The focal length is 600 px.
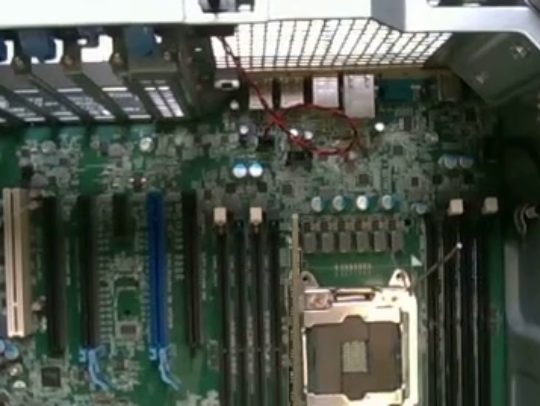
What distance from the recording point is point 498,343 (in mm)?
359

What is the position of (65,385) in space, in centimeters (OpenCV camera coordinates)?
(-12.3, 11.0, 34.8)

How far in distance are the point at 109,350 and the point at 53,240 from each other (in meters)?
0.07

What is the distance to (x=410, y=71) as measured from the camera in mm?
341

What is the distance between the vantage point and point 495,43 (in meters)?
0.26

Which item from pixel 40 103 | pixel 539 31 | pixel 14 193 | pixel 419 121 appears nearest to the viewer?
pixel 539 31

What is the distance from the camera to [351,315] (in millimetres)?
355

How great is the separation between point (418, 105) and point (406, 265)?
0.318 feet

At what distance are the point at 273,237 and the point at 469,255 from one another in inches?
4.67

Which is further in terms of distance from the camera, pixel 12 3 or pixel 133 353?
pixel 133 353

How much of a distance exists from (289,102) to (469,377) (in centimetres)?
19.6

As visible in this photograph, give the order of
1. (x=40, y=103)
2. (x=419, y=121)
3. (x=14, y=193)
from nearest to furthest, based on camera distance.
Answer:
(x=40, y=103), (x=14, y=193), (x=419, y=121)

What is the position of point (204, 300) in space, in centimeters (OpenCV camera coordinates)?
(-3.9, 5.9, 35.5)

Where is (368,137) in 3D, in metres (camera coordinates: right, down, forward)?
(0.059, -0.039, 0.364)

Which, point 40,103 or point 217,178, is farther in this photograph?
point 217,178

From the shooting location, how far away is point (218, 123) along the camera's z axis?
1.187 ft

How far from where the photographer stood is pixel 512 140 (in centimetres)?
34.8

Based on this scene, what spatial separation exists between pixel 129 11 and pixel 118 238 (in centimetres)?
17.6

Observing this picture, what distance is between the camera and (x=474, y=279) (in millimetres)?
359

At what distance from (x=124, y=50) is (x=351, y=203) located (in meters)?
0.17

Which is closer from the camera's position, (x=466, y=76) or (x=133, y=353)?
(x=466, y=76)

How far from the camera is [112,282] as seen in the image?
354mm

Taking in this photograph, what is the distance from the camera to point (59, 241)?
0.35m
